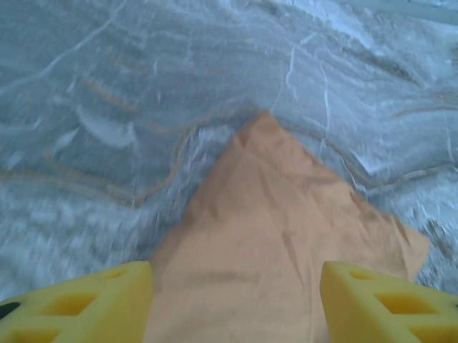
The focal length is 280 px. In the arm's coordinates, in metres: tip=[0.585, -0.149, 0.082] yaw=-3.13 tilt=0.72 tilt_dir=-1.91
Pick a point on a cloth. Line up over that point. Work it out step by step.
Cloth: pixel (270, 214)
Where the gripper would land: (205, 262)
Gap right in the image ≈ 0.037 m
Gap up in the image ≈ 0.025 m
Image right, in the arm's axes = (cos(yaw), sin(yaw)) = (cos(-3.13), sin(-3.13)) = (-1.000, -0.012)
Image up, in the arm's axes = (-sin(yaw), cos(yaw)) = (0.012, -1.000)
Move = gap right * image right + gap up * image up = 0.037 * (-1.000, -0.012) + 0.025 * (0.012, -1.000) = (-0.037, -0.025) m
New position = tip + move = (0.585, -0.149) + (-0.037, -0.025) = (0.548, -0.174) m
Distance to move = sqrt((-0.037)^2 + (-0.025)^2) = 0.045 m
Lined up already (within 0.02 m)? 0.045 >= 0.02, so no
